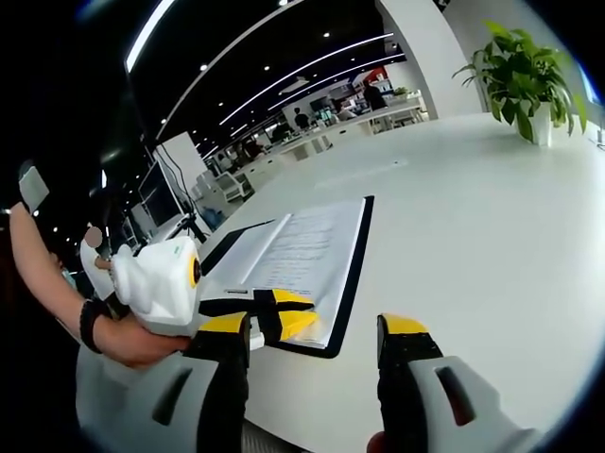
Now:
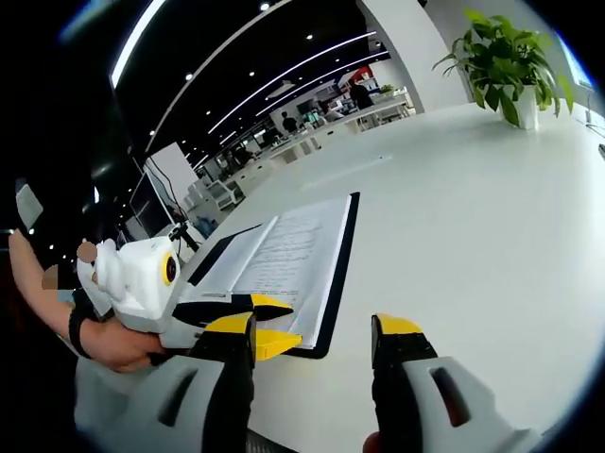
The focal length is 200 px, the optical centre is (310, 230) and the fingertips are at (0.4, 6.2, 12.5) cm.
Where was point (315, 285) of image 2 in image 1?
[329, 285]
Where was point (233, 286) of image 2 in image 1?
[244, 281]
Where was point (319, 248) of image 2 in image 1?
[334, 249]
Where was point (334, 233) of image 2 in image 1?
[348, 235]
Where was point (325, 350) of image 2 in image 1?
[337, 350]
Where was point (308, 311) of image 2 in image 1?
[323, 311]
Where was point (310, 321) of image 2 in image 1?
[324, 320]
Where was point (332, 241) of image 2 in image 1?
[346, 242]
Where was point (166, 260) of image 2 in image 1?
[192, 263]
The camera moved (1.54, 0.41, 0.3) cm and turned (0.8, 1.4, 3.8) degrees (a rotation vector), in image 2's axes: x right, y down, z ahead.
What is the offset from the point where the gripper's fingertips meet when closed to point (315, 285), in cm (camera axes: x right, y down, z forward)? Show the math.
Same point in image 1: (329, 285)
Lens distortion: small
Corrected for the turn = (329, 285) rotated by (-0.8, -1.4, -3.8) degrees = (328, 287)
Parallax in x = 328 - 315 = 13 px
Pixels from centre = 328 - 310 = 18 px
Depth = (focal length · move right - pixels from centre · move ahead) / parallax = (200 · 1.54 - 18 · 0.3) / 13 = (308 - 5.4) / 13 = 302.6 / 13 = 23.3 cm
Right of the camera = (x - centre x) · depth / focal length = (315 - 310) · 23.3 / 200 = 0.6 cm
Down from the camera = (y - centre y) · depth / focal length = (285 - 230) · 23.3 / 200 = 6.4 cm
Offset = (right, down, depth) - fingertips = (0.6, 6.4, 23.3) - (0.4, 6.2, 12.5) = (0.2, 0.2, 10.8) cm
Between the fingers? no
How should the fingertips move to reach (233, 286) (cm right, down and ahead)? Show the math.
Same point in image 1: (244, 281)
Lens distortion: small
Corrected for the turn = (244, 281) rotated by (-0.8, -1.4, -3.8) degrees = (242, 289)
Parallax in x = 242 - 233 = 9 px, too small to triangulate
Estimated depth ≈ 32.3 cm
Right of the camera ≈ -13.4 cm
Down from the camera ≈ 9.8 cm
Offset = (right, down, depth) - fingertips = (-13.4, 9.8, 32.3) - (0.4, 6.2, 12.5) = (-13.8, 3.6, 19.8) cm
Between the fingers? no
